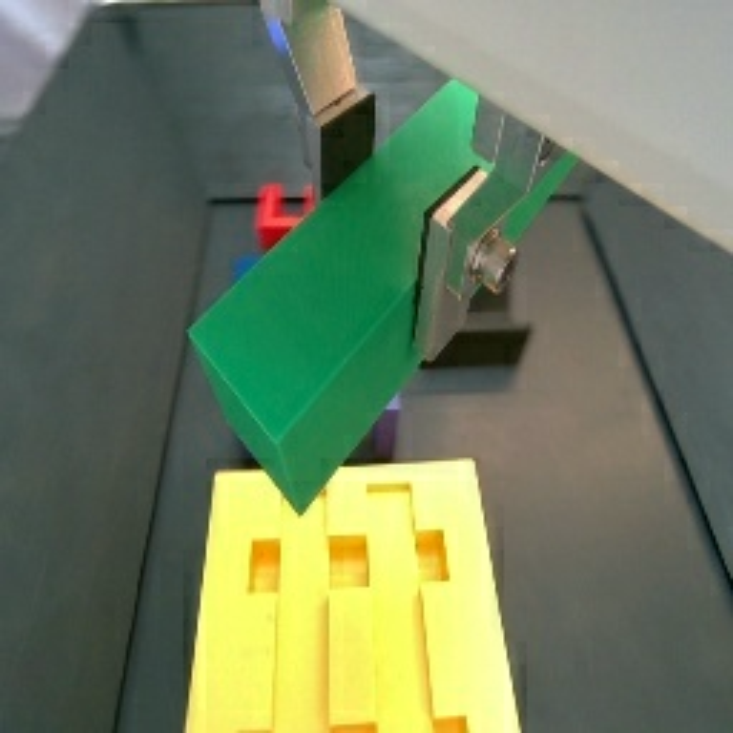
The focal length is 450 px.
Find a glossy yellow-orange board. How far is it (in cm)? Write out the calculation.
Pixel: (373, 608)
Opposite edges: (201, 596), (493, 596)
Apparent size = 493 - 201 = 292 px
Real size ≈ 22.6 cm
Depth = focal length * real size / apparent size = 450 * 22.6 / 292 = 34.8 cm
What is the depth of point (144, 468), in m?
0.429
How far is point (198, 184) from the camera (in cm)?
63.2
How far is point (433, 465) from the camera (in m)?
0.397
